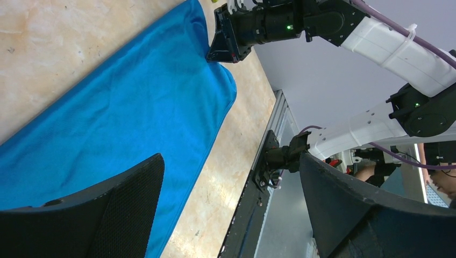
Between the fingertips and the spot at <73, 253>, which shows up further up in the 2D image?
the fingertips
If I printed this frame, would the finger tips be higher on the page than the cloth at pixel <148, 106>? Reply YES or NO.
NO
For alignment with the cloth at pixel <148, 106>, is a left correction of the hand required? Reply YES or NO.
YES
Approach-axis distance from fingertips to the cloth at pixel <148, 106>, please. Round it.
18 centimeters
